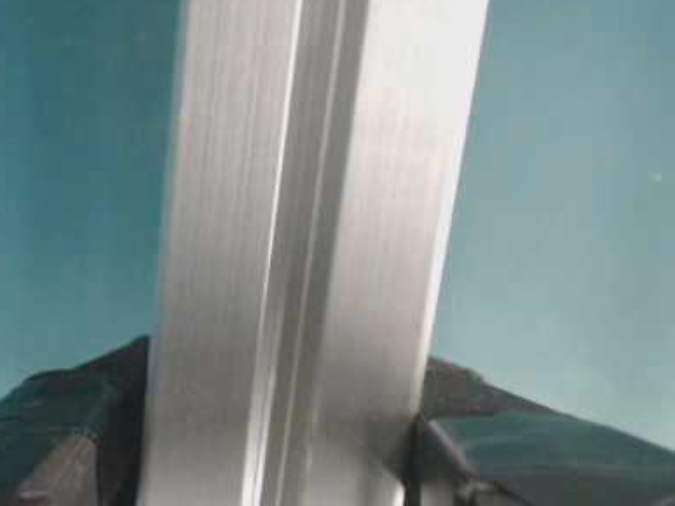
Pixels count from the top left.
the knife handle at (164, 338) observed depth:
knife handle not visible
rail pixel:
(320, 156)
